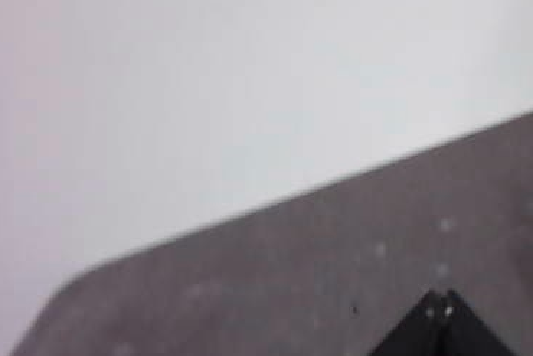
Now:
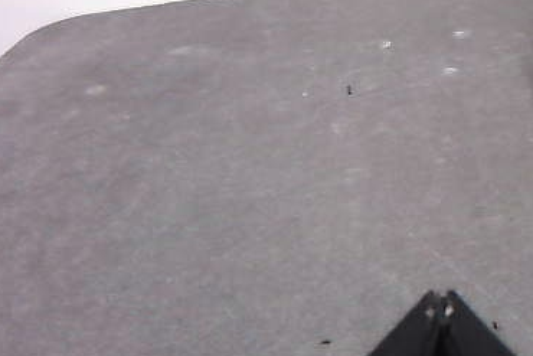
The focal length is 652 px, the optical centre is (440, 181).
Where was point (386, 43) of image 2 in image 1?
[381, 248]
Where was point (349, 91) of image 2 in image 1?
[355, 311]
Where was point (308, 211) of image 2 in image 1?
out of view
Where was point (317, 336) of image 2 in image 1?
out of view
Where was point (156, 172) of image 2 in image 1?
out of view
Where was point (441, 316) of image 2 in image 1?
on the gripper
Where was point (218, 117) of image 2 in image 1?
out of view
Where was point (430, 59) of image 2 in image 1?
[423, 260]
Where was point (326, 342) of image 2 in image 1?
out of view
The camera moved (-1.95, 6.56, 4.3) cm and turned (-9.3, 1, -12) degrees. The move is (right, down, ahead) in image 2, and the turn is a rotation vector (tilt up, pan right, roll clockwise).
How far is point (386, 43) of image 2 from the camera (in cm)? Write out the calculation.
In image 1: (381, 248)
Lens distortion: small
Corrected for the turn = (381, 248) rotated by (9.3, -1, 12) degrees = (368, 128)
Disparity in y = 128 - 43 = 85 px
Pixels from centre = 128 - 181 = -53 px
Depth = (focal length * move down - pixels from centre * move ahead) / disparity = (652 * 6.56 - (-53) * 4.3) / 85 = (4277.12 - (-227.9)) / 85 = 4505.02 / 85 = 53.0 cm
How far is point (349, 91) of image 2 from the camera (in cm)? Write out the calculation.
In image 1: (355, 311)
Lens distortion: small
Corrected for the turn = (355, 311) rotated by (9.3, -1, 12) degrees = (331, 183)
Disparity in y = 183 - 91 = 92 px
Pixels from centre = 183 - 181 = 2 px
Depth = (focal length * move down - pixels from centre * move ahead) / disparity = (652 * 6.56 - 2 * 4.3) / 92 = (4277.12 - 8.6) / 92 = 4268.52 / 92 = 46.4 cm
